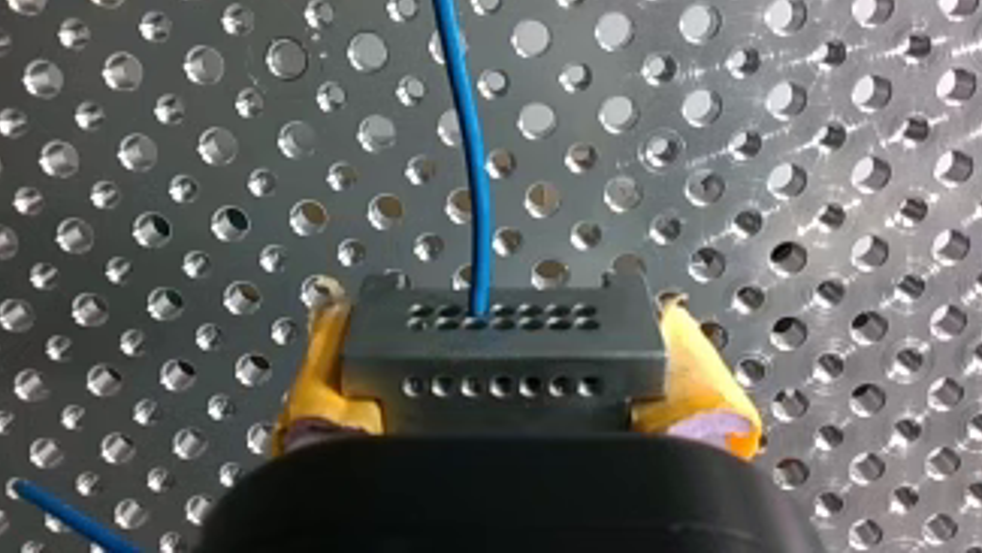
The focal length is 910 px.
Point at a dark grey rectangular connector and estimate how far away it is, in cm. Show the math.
Location: (539, 370)
Opposite edges: (342, 358), (662, 353)
Size in the image = √((662 − 342)² + (358 − 353)²) = 320 px
Actual size ≈ 3.9 cm
Distance = focal length × actual size ÷ size in the image = 910 × 3.9 ÷ 320 = 11.1 cm
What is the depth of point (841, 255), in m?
0.230
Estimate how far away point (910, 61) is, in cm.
21.8
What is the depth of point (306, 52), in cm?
22.1
